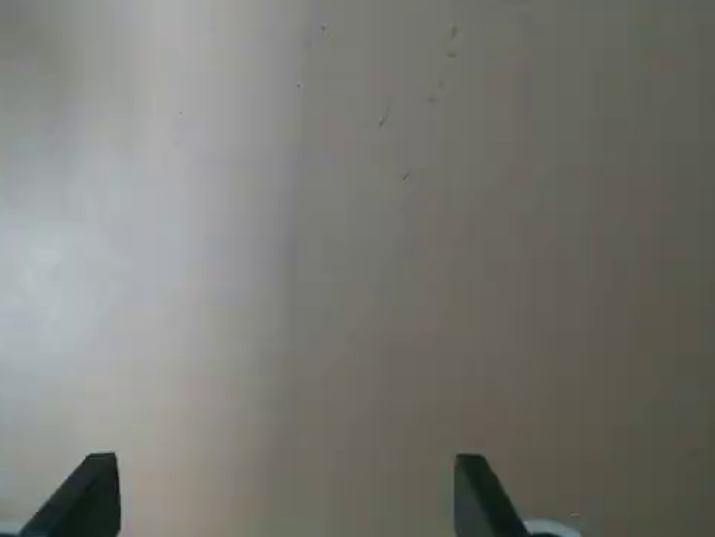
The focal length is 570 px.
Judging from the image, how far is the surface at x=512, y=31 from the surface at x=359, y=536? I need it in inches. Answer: Around 22 in
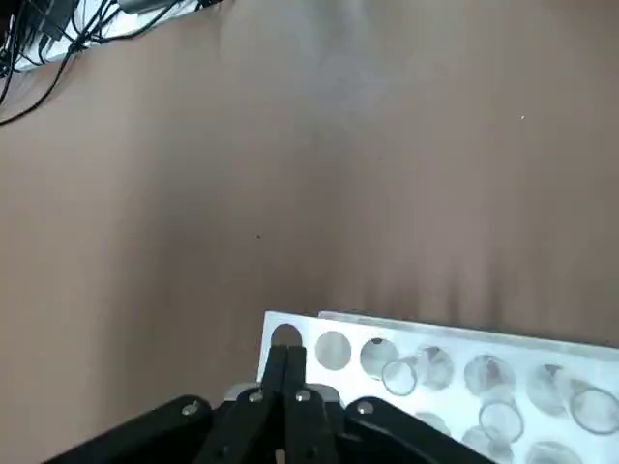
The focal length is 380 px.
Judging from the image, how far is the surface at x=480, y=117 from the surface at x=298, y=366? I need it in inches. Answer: Around 10 in
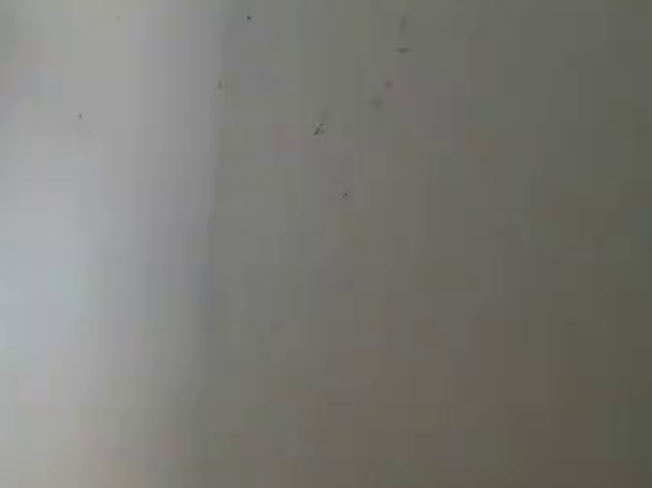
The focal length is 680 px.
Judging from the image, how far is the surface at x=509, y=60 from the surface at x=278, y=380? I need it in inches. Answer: Around 12 in
